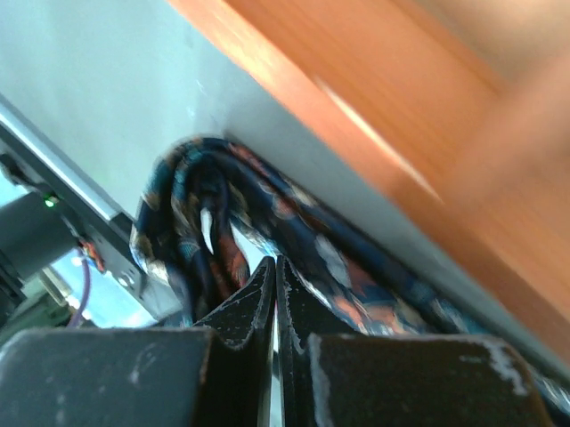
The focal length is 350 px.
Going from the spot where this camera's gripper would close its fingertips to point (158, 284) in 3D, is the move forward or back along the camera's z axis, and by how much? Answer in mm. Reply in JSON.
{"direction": "forward", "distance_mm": 154}

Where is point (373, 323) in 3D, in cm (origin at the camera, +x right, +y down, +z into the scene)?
(3.1, 3.8, 12.2)

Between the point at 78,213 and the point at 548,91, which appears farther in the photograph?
the point at 78,213

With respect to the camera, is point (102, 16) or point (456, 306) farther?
point (102, 16)

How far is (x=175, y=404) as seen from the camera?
0.03m

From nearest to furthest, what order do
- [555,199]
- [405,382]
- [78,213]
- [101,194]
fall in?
[405,382] < [555,199] < [101,194] < [78,213]

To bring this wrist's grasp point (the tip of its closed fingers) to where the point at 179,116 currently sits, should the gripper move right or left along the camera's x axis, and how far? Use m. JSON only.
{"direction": "left", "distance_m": 0.042}

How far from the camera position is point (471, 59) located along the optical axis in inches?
2.70

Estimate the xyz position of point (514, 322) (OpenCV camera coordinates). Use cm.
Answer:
(7.3, 3.4, 11.0)

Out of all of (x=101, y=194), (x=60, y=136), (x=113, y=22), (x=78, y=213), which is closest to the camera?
(x=113, y=22)

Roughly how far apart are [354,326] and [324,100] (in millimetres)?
100

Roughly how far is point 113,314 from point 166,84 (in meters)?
0.45

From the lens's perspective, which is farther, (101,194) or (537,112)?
(101,194)

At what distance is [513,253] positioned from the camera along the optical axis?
1.73 inches

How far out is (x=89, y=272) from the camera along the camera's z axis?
0.39m

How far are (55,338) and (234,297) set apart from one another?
0.215 feet

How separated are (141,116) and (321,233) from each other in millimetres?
108

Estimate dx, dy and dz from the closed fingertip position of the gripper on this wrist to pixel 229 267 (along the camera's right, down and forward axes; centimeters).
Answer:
(-1.7, -0.1, -1.9)

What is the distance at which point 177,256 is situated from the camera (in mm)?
123

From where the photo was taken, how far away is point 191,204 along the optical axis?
0.13m

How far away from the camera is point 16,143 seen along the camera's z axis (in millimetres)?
303

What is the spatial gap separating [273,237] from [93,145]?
0.16m

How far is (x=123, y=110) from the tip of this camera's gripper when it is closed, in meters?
0.11

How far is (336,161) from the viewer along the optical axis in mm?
114

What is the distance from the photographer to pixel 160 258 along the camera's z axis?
4.72 inches

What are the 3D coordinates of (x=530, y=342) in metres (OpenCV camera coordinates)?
(0.079, 0.041, 0.110)

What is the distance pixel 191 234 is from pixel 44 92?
0.17 metres
